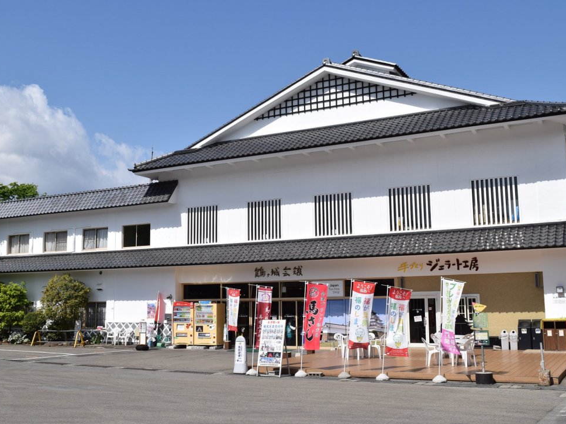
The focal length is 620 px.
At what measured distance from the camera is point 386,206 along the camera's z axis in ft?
70.9

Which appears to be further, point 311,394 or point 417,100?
point 417,100

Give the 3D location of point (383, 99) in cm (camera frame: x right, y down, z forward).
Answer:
(372, -418, 2309)

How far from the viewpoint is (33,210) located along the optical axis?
28.5 meters

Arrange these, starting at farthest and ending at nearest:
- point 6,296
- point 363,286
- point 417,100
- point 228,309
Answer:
point 6,296
point 417,100
point 228,309
point 363,286

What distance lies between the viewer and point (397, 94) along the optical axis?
75.1ft

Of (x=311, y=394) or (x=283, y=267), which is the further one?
(x=283, y=267)

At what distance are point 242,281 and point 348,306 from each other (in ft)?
14.1

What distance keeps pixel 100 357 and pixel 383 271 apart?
993 centimetres

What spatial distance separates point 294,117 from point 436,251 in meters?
8.35

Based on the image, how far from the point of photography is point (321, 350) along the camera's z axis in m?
21.8

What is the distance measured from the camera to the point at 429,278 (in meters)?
20.8

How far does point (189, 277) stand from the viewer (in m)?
24.9

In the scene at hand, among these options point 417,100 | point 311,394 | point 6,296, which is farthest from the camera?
point 6,296

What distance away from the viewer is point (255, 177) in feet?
79.3

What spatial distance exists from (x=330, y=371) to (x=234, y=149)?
11480 mm

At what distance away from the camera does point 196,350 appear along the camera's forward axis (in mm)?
23206

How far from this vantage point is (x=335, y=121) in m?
23.8

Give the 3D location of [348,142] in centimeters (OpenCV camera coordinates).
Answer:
(222, -236, 2115)

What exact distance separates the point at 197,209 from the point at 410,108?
30.5ft

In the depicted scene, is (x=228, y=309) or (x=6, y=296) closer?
(x=228, y=309)

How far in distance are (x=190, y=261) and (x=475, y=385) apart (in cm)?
1321

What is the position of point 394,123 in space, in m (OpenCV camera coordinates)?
(3.92, -3.12, 21.94)
